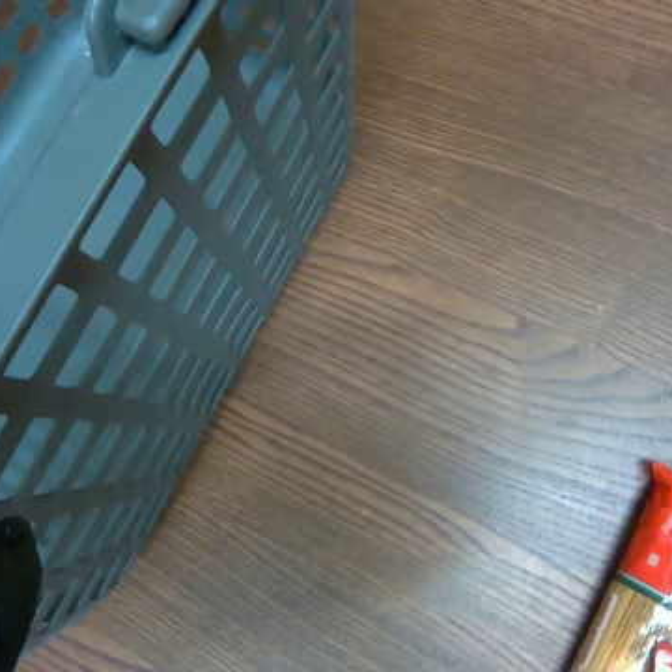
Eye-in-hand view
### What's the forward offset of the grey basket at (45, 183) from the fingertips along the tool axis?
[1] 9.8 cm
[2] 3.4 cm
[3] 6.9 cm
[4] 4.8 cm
[4]

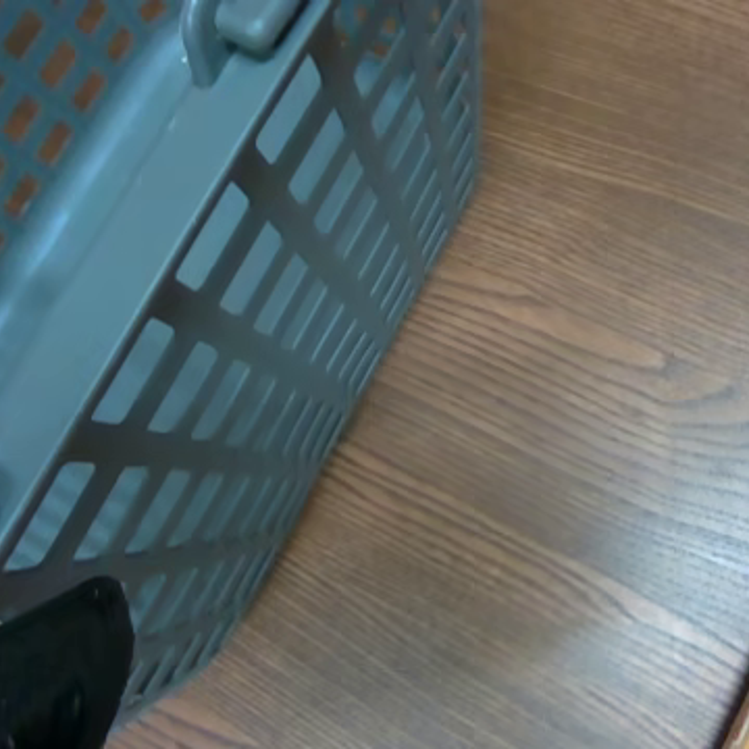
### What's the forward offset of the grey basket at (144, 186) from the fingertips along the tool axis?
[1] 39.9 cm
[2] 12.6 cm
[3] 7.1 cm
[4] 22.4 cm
[3]

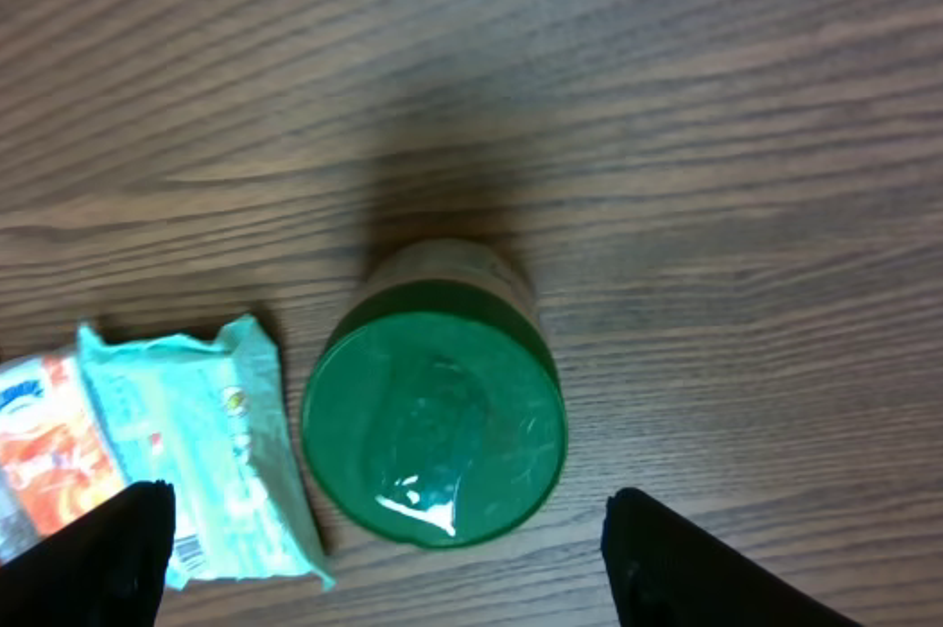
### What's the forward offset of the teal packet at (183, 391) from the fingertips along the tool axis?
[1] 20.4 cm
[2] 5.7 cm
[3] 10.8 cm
[3]

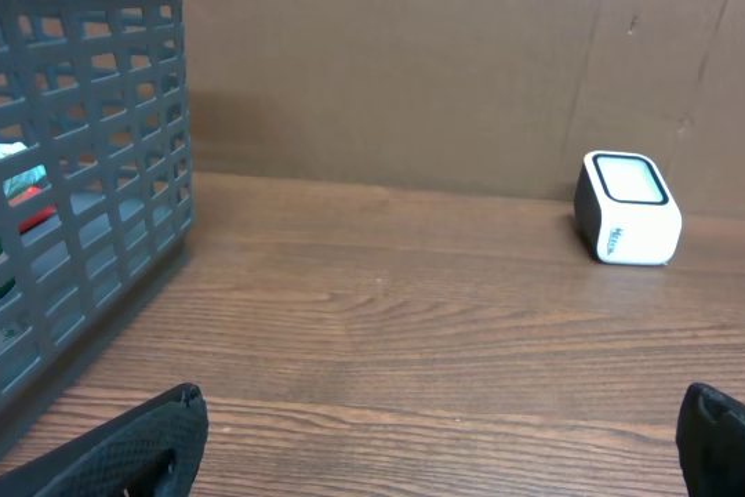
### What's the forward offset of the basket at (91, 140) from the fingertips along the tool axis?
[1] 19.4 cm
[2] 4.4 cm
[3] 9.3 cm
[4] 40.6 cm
[1]

